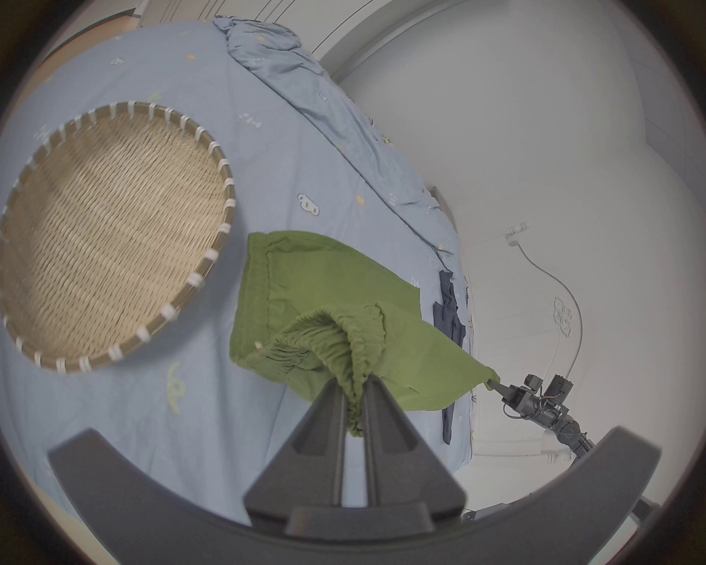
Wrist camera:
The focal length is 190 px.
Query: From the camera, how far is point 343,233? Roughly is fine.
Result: 16 in
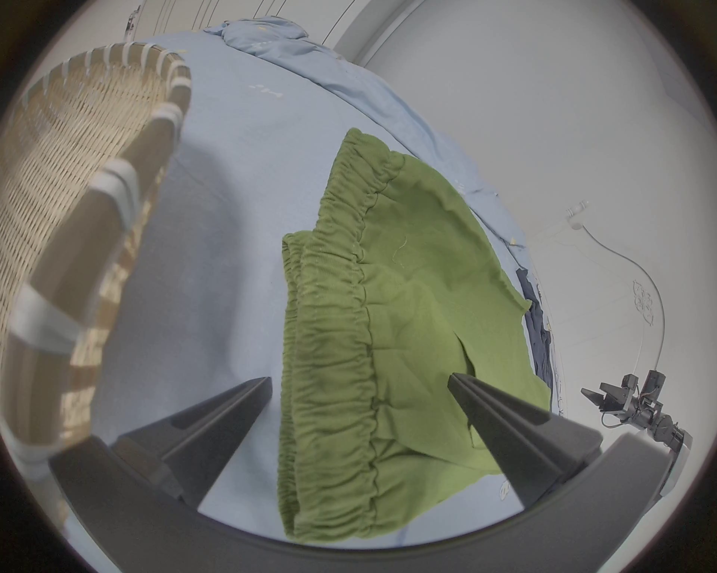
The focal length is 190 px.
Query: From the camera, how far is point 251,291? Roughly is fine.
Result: 4 in
